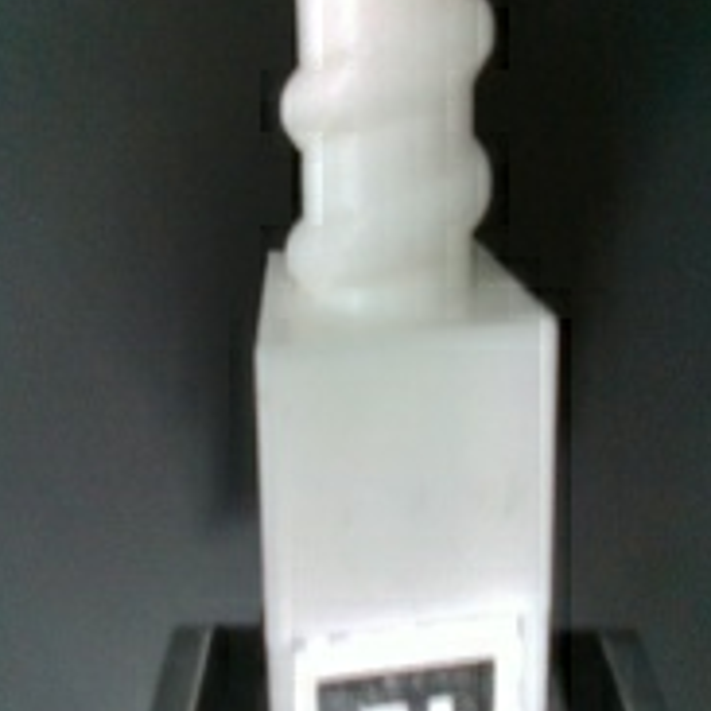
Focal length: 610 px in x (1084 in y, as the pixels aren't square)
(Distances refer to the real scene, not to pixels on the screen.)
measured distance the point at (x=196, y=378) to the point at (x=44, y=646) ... 43 mm
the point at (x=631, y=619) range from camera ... 128 mm
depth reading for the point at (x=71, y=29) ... 104 mm
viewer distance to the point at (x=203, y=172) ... 110 mm
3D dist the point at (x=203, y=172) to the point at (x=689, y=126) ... 89 mm
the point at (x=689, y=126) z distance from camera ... 113 mm
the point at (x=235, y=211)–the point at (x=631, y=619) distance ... 93 mm
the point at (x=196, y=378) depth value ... 116 mm
